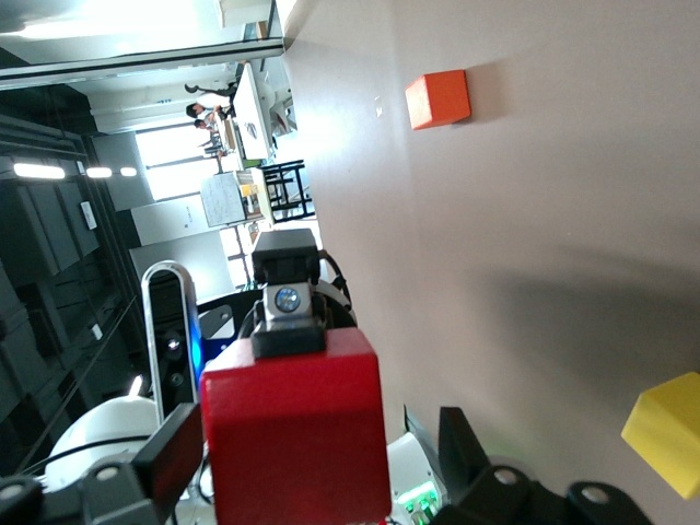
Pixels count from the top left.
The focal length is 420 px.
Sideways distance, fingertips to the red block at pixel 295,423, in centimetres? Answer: 1.0 centimetres to the left.
